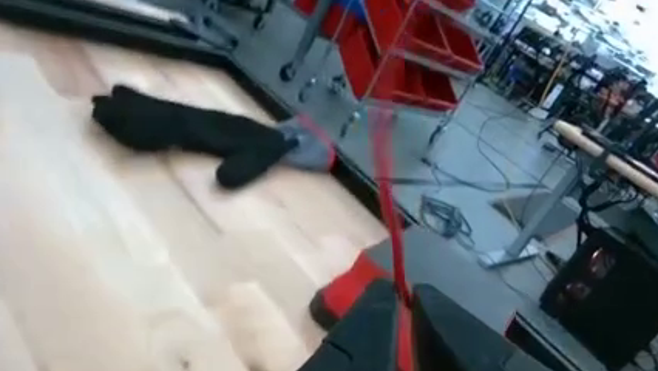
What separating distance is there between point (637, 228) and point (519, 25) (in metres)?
3.82

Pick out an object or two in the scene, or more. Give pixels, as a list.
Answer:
- thin red cord (385, 190)

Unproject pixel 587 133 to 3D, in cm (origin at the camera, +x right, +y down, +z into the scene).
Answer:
(114.3, -22.8, 215.4)

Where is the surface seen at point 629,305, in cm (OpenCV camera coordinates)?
(130.3, 51.8, 205.9)

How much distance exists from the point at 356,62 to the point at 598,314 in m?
1.98

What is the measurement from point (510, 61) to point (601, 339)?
4.10m

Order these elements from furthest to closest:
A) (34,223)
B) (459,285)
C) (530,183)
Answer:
(530,183)
(459,285)
(34,223)

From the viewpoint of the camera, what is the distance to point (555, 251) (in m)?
2.99

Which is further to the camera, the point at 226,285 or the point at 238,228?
the point at 238,228

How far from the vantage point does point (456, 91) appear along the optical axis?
151.51 inches

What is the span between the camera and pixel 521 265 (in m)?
2.67

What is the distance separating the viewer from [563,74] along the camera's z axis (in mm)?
5252

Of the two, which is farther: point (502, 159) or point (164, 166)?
point (502, 159)

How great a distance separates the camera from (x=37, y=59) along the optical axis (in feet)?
1.42

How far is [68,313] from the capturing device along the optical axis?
23.5 centimetres

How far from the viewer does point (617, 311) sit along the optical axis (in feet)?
6.87

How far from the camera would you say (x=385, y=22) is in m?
3.00

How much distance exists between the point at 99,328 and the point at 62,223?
0.08 m
